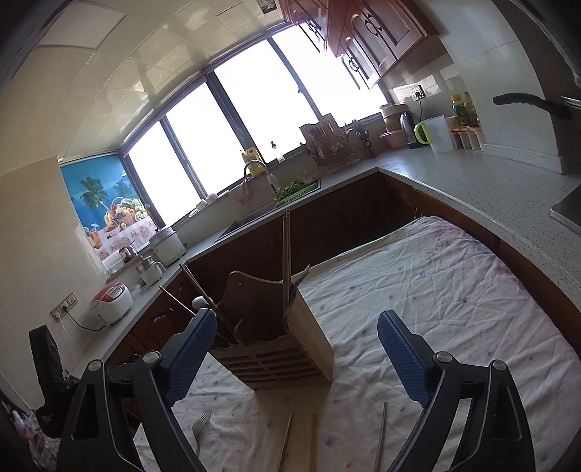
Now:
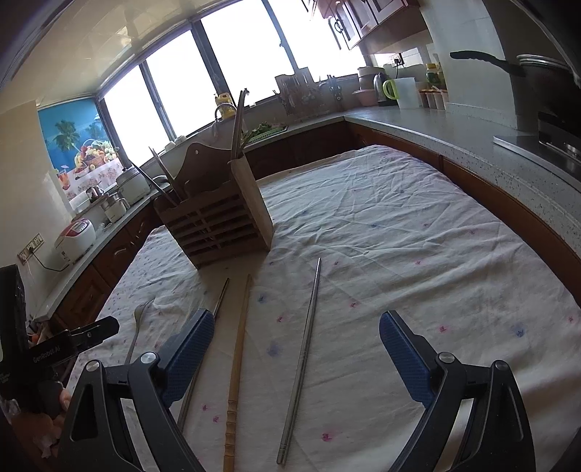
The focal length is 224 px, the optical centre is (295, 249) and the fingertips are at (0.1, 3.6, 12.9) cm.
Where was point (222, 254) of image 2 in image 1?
[281, 384]
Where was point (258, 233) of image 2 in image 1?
[320, 372]
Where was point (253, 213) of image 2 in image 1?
[314, 358]
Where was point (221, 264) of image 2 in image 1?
[280, 392]
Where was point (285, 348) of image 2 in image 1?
out of view
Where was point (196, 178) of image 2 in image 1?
[245, 318]
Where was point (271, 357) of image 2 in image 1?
out of view
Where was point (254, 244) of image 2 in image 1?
[316, 379]
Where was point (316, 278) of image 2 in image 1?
[382, 425]
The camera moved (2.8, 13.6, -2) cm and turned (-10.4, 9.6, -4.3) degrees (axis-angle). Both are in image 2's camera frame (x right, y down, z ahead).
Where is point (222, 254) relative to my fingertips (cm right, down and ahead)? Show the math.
In image 1: (281, 384)
Lens distortion: too large to triangulate
Estimated depth ≈ 33.5 cm
Right of the camera ≈ -11.2 cm
Down from the camera ≈ 0.8 cm
Offset = (right, down, depth) - fingertips = (-11.2, 0.8, 33.5) - (0.1, 3.6, 12.9) = (-11.3, -2.8, 20.6) cm
Is that point where the fingertips would close? no
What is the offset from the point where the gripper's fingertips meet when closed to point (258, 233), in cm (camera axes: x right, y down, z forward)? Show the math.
In image 1: (320, 372)
Lens distortion: too large to triangulate
Estimated depth ≈ 30.9 cm
Right of the camera = (x - centre x) × depth / focal length = (258 - 295) × 30.9 / 224 = -5.1 cm
Down from the camera = (y - centre y) × depth / focal length = (233 - 249) × 30.9 / 224 = -2.2 cm
Offset = (right, down, depth) - fingertips = (-5.1, -2.2, 30.9) - (0.1, 3.6, 12.9) = (-5.2, -5.8, 18.0) cm
Is that point where the fingertips would close? no
